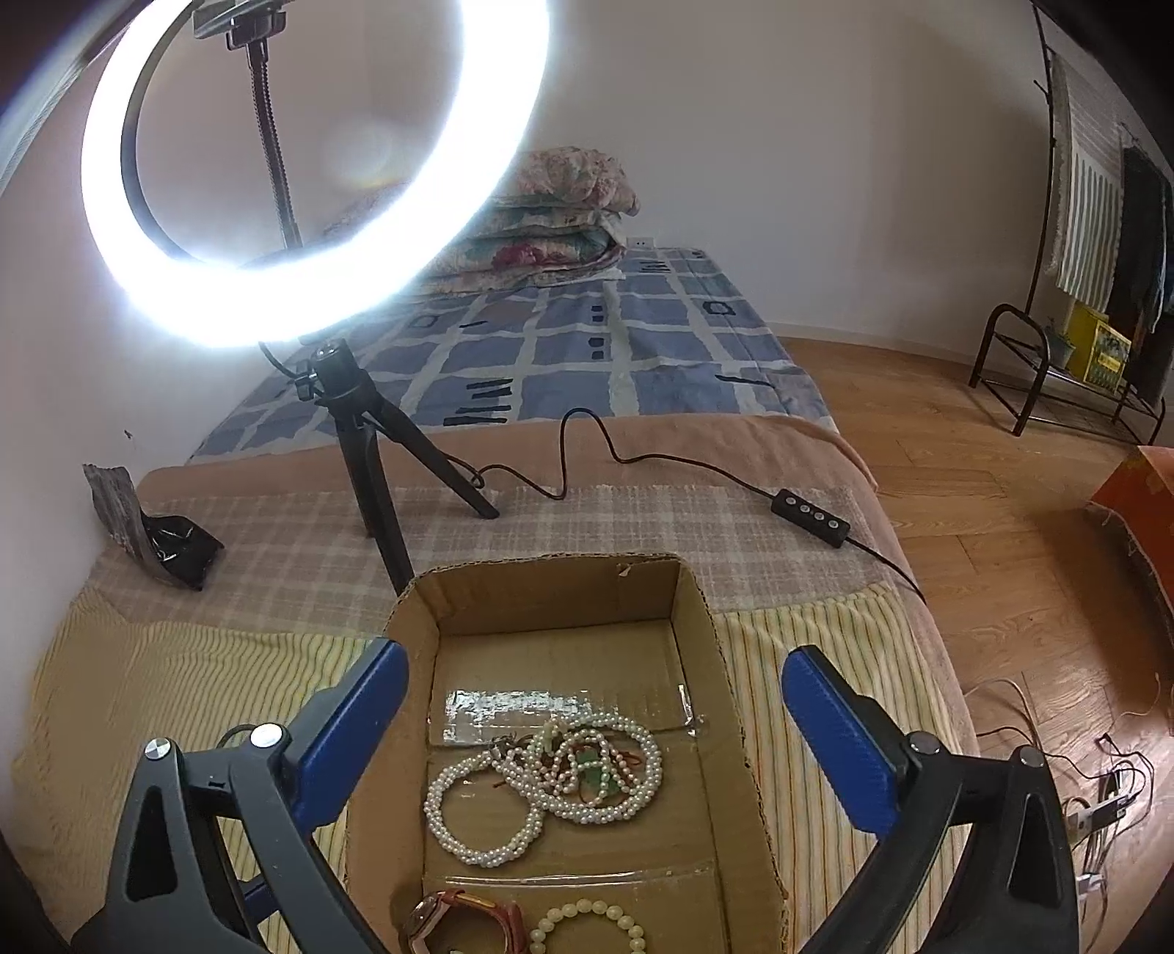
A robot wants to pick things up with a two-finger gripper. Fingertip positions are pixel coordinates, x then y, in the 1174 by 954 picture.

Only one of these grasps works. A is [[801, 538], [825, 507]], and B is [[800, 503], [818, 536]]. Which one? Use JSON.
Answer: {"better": "A", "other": "slips"}

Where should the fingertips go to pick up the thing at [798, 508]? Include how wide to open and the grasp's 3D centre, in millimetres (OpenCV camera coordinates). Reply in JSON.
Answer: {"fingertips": [[792, 537], [817, 499]], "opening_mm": 58, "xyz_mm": [177, 6, 344]}

